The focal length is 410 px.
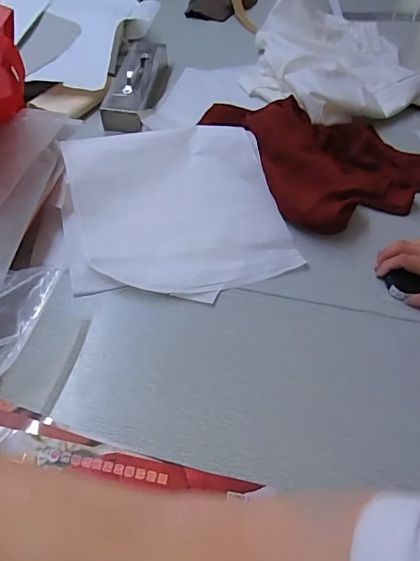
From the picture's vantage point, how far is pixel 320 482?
1.412 feet

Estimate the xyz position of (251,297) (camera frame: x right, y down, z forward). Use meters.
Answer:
(0.059, 0.023, 0.579)

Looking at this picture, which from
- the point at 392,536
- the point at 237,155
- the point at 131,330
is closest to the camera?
the point at 392,536

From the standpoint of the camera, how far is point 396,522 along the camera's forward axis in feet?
0.487

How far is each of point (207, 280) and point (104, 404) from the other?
21.4cm

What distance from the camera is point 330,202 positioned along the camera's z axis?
24.58 inches

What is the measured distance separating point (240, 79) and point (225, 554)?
954 mm

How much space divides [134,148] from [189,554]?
24.37 inches

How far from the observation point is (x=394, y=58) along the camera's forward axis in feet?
3.415

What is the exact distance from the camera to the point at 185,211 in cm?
64.7

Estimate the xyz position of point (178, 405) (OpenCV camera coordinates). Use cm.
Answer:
(-3.8, 14.8, 49.2)

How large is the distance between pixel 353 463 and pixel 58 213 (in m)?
0.527

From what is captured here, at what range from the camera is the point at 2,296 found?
18.22 inches

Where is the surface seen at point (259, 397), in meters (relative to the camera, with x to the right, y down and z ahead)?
(0.059, 0.142, 0.501)

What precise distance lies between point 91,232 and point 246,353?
287 millimetres

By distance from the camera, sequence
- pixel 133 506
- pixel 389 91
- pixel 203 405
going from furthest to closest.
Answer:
pixel 389 91 > pixel 203 405 > pixel 133 506

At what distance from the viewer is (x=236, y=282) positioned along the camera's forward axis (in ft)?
1.933

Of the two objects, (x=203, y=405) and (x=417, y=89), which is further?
(x=417, y=89)

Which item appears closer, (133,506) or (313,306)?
(133,506)

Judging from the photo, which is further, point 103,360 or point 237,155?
point 237,155

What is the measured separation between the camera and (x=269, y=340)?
1.794 ft

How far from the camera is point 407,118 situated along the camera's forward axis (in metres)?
0.855

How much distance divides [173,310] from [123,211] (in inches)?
7.15
